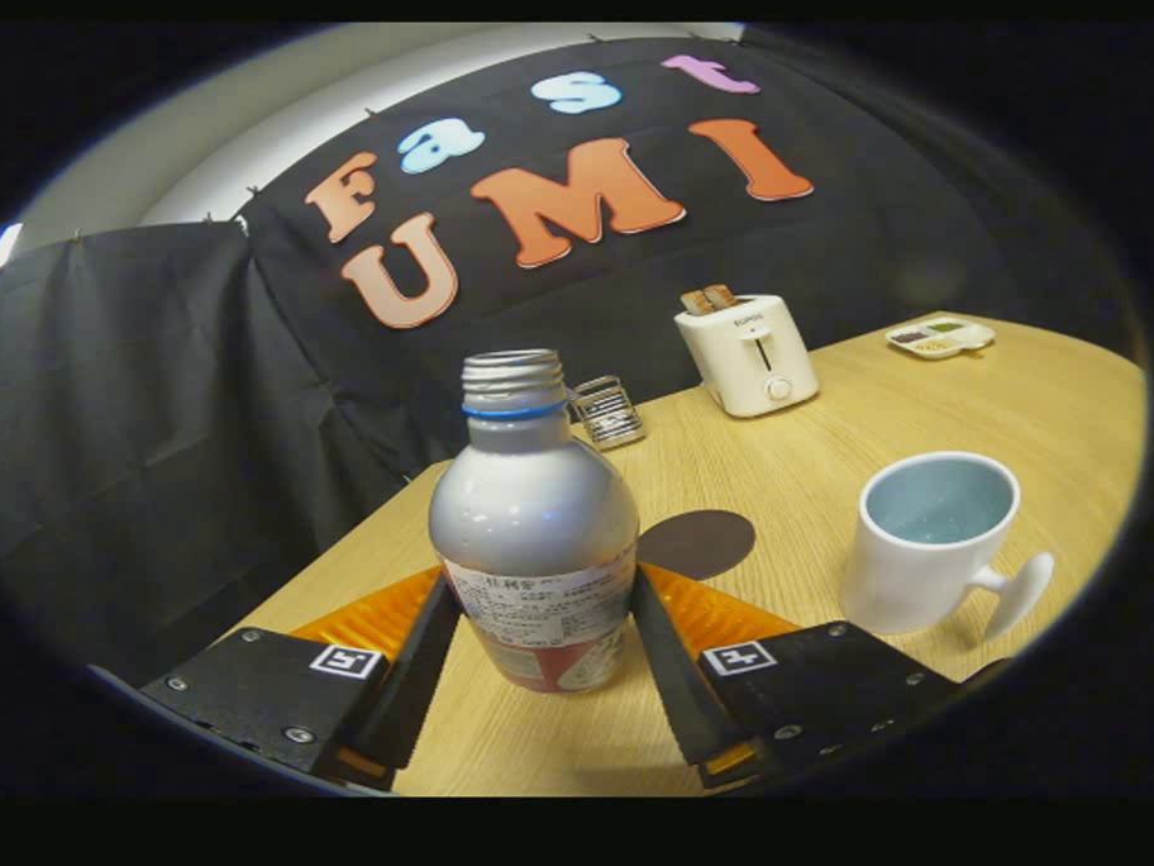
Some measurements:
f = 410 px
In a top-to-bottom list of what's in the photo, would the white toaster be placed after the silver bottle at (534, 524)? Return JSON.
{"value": "no"}
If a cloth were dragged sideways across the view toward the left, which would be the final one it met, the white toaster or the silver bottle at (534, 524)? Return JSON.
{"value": "the silver bottle"}
